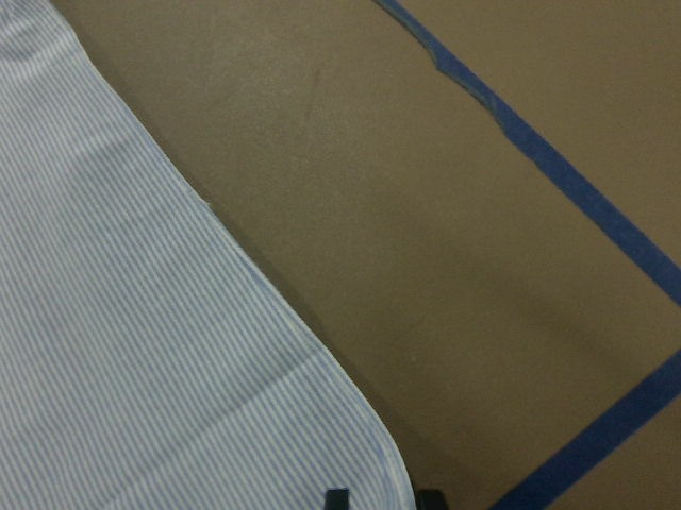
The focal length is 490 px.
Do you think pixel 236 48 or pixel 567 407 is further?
pixel 236 48

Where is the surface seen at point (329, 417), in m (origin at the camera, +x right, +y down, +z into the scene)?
(-0.004, 0.056, 0.169)

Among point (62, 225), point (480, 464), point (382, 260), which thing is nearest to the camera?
point (480, 464)

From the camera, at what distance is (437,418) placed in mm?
165

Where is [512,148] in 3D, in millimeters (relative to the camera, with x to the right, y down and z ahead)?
(66, -41, 189)

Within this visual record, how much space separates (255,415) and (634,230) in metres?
0.149

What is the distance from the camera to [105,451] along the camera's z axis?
177mm

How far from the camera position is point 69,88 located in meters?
0.228

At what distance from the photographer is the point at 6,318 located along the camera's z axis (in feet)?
0.649

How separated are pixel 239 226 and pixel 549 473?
5.49 inches

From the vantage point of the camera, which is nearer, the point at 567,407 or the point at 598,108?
the point at 567,407

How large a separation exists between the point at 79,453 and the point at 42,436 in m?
0.017

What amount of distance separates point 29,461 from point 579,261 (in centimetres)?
21.2

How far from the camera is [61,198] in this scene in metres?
0.210

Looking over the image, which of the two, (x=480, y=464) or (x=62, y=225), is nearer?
(x=480, y=464)

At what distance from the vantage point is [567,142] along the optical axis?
0.187 metres

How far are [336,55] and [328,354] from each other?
128mm

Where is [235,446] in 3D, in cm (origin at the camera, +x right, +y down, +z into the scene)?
(-3.7, 6.7, 17.0)

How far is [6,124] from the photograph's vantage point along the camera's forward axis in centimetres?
22.7

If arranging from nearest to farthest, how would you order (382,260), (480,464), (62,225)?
(480,464)
(382,260)
(62,225)

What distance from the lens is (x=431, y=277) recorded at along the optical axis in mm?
179

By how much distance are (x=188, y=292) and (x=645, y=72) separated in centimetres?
19.7

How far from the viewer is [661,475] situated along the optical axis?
151mm
